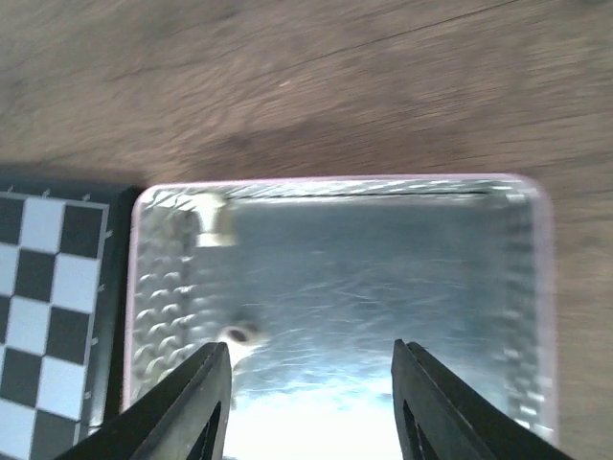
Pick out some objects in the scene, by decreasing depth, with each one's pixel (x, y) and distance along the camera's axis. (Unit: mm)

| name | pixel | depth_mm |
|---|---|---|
| black white chessboard | [63, 248] | 227 |
| clear plastic tray | [310, 286] | 197 |

